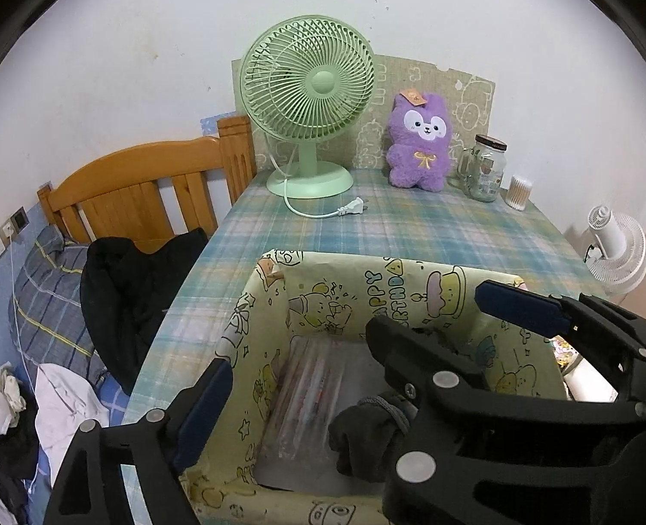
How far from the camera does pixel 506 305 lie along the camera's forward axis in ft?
0.361

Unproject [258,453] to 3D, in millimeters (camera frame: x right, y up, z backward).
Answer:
(-43, -122, -134)

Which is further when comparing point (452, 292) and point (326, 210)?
point (326, 210)

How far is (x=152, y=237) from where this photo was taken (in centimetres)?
71.7

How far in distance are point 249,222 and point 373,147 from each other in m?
0.348

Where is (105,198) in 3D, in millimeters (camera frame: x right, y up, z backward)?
(-688, 227, -615)

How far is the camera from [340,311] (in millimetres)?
195

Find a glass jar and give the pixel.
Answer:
(486, 168)

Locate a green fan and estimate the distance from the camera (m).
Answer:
(309,88), 0.309 m

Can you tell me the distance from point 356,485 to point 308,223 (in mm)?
342

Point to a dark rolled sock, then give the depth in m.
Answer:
(363,432), 0.128 m

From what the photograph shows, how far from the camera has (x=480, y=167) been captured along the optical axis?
1.500 ft

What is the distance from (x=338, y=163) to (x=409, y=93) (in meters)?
0.237

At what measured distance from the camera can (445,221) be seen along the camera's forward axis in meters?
0.411

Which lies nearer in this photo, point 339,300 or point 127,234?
point 339,300

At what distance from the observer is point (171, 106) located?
0.487m

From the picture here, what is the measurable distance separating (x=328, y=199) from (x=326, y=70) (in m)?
0.228

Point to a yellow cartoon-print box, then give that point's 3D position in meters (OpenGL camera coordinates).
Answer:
[388,282], at (0.044, -0.013, -0.175)

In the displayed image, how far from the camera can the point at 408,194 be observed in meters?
0.492

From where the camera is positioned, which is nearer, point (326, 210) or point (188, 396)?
point (188, 396)

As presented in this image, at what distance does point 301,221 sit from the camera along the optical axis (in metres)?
0.403

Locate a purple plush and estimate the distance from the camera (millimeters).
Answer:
(419,144), 459 millimeters
